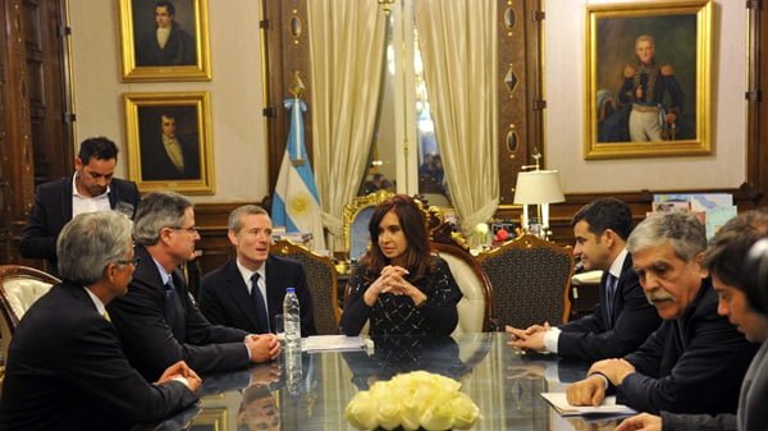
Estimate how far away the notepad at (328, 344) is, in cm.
356.2
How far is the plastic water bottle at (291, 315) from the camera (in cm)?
351.0
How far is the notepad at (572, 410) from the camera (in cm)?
242.2
